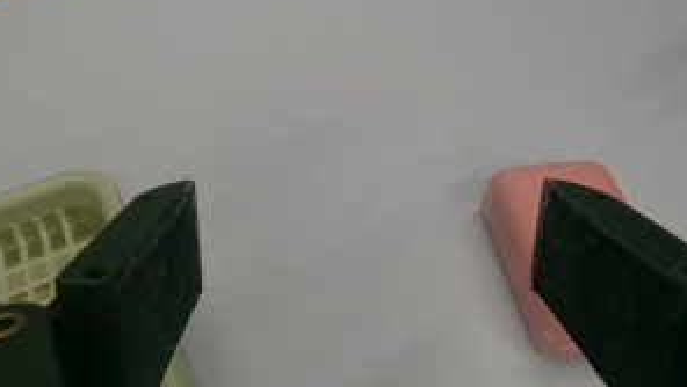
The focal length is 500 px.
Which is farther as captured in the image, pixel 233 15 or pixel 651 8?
pixel 651 8

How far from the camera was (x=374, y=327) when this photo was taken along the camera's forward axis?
7.83 inches

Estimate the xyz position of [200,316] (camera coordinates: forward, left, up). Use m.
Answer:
(0.197, 0.057, -0.049)

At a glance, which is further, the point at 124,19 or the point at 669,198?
the point at 124,19

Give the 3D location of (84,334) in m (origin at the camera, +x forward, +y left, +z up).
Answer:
(0.065, 0.035, -0.019)

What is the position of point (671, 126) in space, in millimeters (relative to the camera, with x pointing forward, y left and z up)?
(276, -175, 36)

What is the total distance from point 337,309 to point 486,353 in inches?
2.32

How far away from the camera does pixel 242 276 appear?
0.208m

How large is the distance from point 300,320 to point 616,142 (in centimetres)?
18.8

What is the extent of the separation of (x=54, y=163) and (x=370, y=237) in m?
0.158

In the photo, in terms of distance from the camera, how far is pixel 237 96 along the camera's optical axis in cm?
27.2

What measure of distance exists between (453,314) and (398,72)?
147 millimetres

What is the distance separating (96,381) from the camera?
6.7 centimetres

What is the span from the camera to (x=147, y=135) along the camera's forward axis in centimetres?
25.2

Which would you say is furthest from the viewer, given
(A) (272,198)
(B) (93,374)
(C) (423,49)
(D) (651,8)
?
(D) (651,8)

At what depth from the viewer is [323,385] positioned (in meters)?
0.184

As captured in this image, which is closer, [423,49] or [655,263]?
[655,263]

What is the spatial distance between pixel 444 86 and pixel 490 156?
0.176 feet

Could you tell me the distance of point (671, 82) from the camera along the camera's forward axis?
29.9cm

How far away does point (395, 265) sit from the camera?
8.51 inches

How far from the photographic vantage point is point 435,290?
21.0 cm

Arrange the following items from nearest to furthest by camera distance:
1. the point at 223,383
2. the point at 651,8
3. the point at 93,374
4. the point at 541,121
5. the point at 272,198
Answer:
the point at 93,374 < the point at 223,383 < the point at 272,198 < the point at 541,121 < the point at 651,8

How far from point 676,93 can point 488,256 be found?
16.7 centimetres
